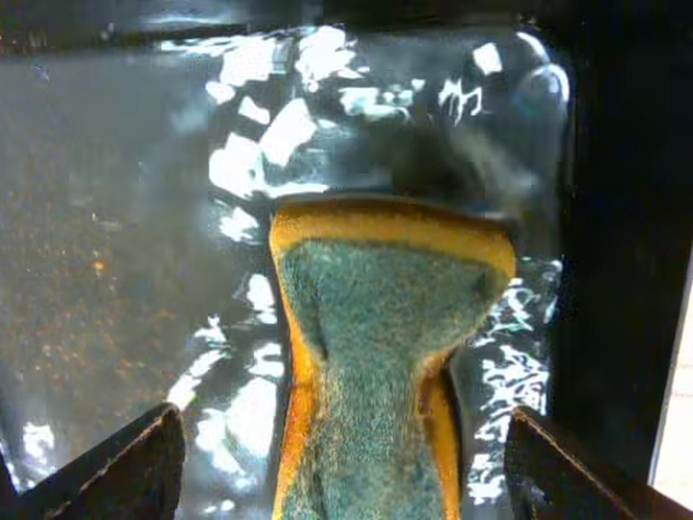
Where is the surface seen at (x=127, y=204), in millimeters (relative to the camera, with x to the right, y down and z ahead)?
(-59, -15, 125)

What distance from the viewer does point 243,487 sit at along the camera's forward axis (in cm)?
15.5

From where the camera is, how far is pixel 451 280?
0.322 feet

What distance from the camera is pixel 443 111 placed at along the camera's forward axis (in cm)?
11.2

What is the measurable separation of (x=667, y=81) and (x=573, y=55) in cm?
2.8

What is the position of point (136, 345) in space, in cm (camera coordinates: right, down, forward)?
(-6.3, 2.6, 14.0)

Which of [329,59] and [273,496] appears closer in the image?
[329,59]

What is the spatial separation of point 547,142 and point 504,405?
74mm

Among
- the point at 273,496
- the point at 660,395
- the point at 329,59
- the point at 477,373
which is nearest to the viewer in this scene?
the point at 660,395

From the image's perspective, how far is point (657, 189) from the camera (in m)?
0.086

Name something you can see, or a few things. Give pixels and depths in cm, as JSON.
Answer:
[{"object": "sponge", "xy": [381, 347], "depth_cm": 10.2}]

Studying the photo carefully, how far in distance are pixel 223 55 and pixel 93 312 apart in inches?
3.26

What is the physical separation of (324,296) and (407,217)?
0.025m

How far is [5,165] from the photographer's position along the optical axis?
12.4 centimetres

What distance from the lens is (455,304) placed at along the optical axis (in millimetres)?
100

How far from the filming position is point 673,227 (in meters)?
0.083

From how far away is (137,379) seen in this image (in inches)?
5.65

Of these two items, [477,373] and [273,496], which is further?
[273,496]
